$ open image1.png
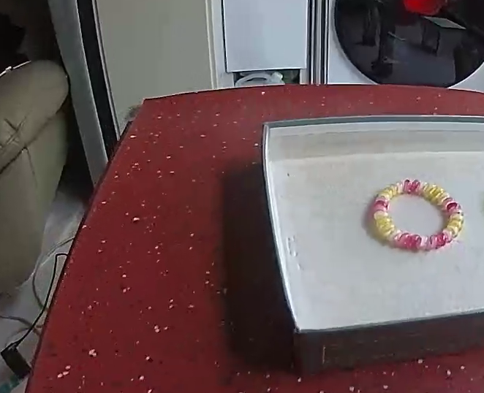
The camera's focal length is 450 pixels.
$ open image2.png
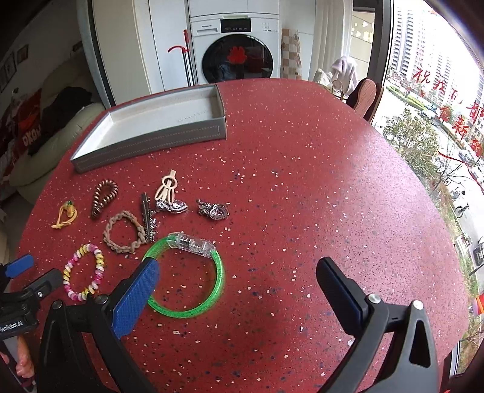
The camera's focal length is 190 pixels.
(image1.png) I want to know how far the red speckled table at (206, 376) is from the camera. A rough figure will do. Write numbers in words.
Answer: twenty-two centimetres
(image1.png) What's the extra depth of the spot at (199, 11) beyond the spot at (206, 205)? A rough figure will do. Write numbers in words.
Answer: sixty centimetres
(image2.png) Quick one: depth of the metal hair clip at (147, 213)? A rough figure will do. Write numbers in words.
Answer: eighteen centimetres
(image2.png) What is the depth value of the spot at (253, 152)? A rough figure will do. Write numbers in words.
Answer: twenty-five centimetres
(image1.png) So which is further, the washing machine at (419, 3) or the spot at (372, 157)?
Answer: the washing machine at (419, 3)
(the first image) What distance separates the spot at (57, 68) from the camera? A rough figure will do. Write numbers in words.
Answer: one hundred three centimetres
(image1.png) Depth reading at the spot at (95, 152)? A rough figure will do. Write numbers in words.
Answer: one hundred seventeen centimetres
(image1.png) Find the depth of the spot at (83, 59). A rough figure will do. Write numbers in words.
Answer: one hundred two centimetres
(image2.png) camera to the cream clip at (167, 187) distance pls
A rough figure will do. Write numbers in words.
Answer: twenty centimetres
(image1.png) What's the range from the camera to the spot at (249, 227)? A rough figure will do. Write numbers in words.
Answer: thirty-two centimetres
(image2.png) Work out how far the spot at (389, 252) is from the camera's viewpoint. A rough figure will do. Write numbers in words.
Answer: fifteen centimetres
